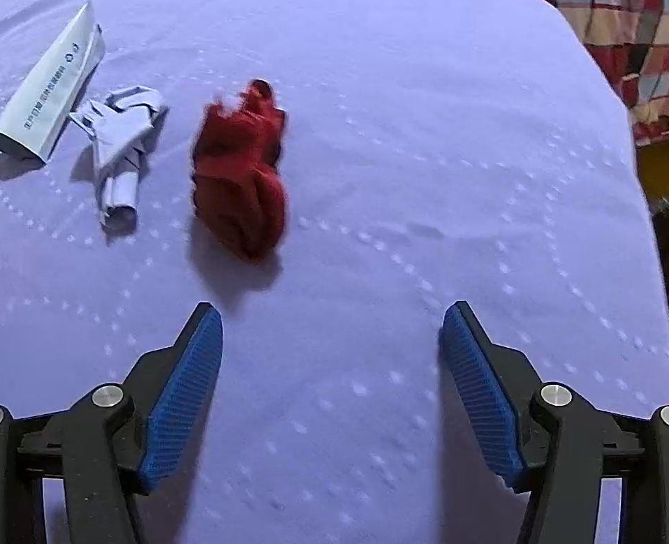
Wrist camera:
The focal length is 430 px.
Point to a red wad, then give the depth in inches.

(241, 179), 4.4 in

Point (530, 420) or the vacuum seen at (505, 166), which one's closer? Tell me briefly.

I can't see the vacuum here.

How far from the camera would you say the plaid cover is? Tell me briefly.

From the viewpoint of this photo, the plaid cover is 17.1 in away.

